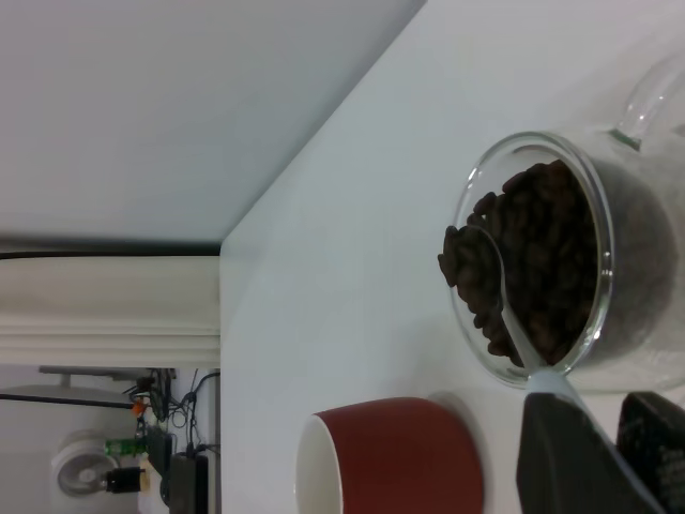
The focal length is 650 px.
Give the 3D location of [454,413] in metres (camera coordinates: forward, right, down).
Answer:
(0.392, 0.071, 0.091)

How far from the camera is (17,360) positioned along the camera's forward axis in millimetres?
910

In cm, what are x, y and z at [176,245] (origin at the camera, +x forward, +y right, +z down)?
(99.3, -24.4, -2.6)

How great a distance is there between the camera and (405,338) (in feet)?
1.490

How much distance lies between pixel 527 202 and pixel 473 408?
6.96 inches

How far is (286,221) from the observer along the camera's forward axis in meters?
0.704

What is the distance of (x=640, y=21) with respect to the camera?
0.907ft

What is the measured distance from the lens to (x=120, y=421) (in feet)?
8.513

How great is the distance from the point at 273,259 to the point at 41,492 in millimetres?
2252

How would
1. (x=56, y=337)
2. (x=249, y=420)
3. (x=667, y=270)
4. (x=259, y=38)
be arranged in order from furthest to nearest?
(x=56, y=337) > (x=249, y=420) > (x=259, y=38) > (x=667, y=270)

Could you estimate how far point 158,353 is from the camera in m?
0.961

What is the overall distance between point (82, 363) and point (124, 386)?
129.5 cm

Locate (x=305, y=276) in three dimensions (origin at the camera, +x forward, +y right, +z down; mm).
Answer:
(644, -31, 14)

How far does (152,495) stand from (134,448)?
0.270 m

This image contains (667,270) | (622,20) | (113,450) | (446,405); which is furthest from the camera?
(113,450)

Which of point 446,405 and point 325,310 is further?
point 325,310

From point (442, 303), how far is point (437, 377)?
4.7cm

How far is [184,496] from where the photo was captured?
1439 millimetres

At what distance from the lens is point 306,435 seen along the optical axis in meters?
0.380

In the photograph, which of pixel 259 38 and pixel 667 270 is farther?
pixel 259 38

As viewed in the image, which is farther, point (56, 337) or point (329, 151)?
point (56, 337)

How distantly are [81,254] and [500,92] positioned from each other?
30.13 inches

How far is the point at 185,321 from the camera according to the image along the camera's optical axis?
968 millimetres
